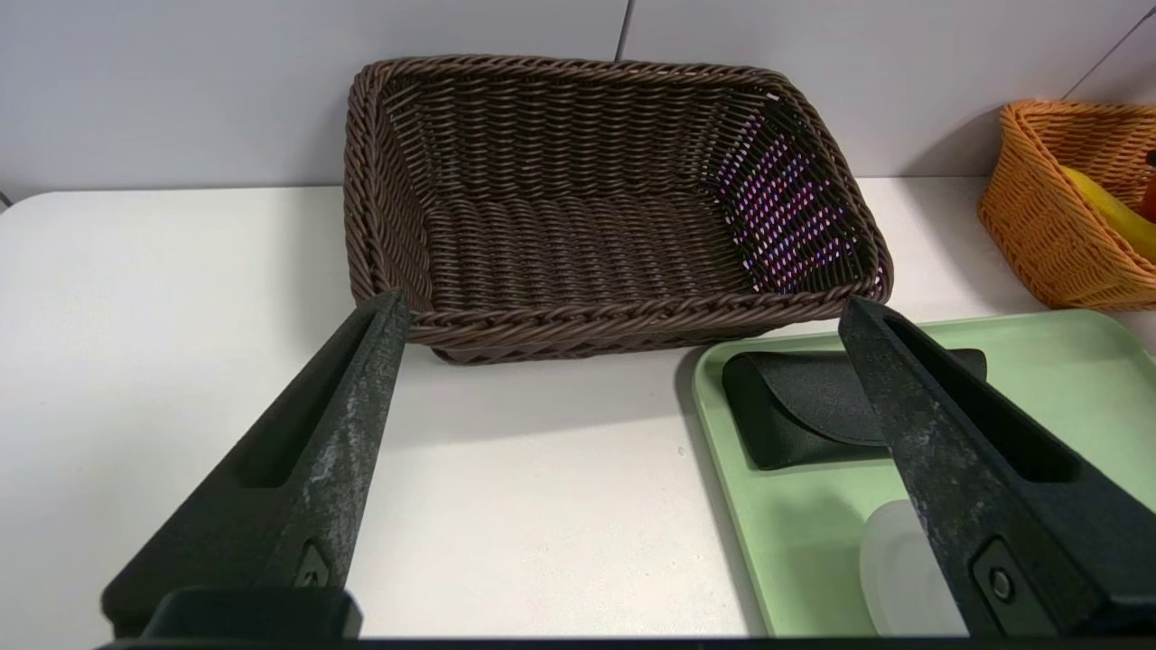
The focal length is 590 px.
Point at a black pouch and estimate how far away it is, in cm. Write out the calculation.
Pixel: (800, 407)
Edge pixels: (798, 353), (810, 463)
Apparent size = sqrt((810 - 798)^2 + (463 - 353)^2) = 111 px
Real size ≈ 6.7 cm
Depth = focal length * real size / apparent size = 590 * 6.7 / 111 = 35.6 cm
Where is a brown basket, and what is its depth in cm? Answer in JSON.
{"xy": [603, 206], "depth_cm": 44.4}
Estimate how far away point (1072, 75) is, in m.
0.470
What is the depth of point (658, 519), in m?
0.334
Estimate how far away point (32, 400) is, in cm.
31.8
